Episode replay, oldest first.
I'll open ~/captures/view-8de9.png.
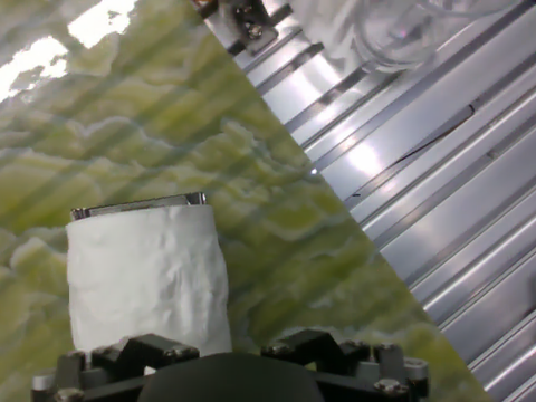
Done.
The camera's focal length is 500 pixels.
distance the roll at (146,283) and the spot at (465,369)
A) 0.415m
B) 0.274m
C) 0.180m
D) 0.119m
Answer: B
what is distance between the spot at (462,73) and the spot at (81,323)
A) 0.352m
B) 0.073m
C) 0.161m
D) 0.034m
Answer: A
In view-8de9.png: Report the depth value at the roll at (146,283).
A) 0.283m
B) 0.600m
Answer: A
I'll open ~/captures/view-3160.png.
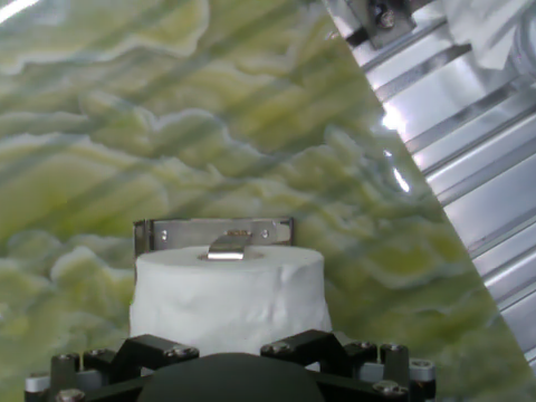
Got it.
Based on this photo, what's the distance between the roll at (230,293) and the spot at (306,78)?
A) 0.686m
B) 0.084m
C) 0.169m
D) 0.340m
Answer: C
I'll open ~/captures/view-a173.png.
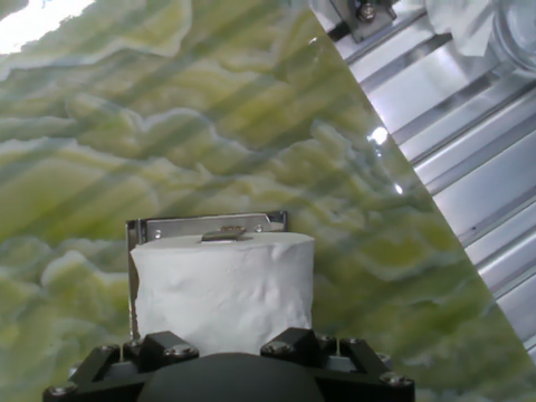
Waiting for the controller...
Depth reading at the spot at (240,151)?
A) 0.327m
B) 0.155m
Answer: A
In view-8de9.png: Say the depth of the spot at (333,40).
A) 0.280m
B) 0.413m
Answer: B
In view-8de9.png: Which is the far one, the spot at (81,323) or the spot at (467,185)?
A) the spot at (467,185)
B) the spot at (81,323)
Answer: A
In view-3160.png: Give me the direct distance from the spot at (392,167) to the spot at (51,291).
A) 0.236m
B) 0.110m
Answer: A
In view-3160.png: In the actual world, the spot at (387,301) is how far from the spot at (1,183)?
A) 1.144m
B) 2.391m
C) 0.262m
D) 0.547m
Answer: C
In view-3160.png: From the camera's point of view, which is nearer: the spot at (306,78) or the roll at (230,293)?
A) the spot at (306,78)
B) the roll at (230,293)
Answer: B
